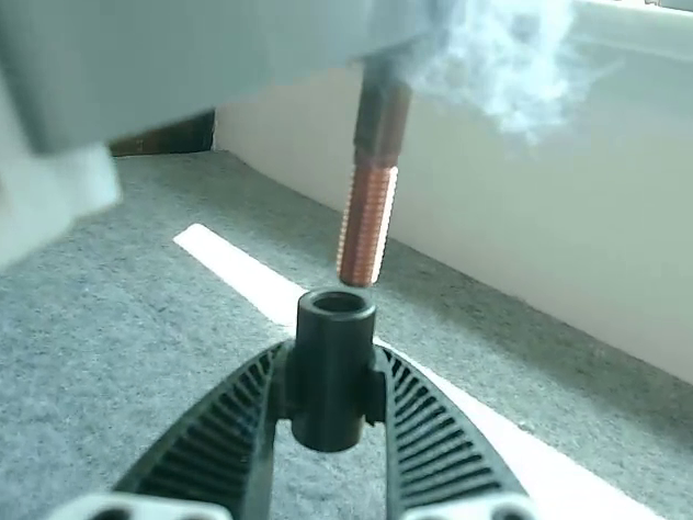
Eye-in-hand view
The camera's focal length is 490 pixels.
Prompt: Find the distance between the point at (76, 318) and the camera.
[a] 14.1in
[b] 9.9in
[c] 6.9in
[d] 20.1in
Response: a

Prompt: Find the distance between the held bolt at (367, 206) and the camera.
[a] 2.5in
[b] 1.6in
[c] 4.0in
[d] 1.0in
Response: c

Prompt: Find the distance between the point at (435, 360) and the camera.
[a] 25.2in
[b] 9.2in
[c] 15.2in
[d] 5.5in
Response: c

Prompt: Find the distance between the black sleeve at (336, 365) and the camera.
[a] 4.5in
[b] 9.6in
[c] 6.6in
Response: a

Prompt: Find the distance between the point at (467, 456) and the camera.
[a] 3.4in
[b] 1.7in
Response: a

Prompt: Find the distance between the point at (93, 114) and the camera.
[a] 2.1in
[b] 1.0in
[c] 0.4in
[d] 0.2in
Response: a

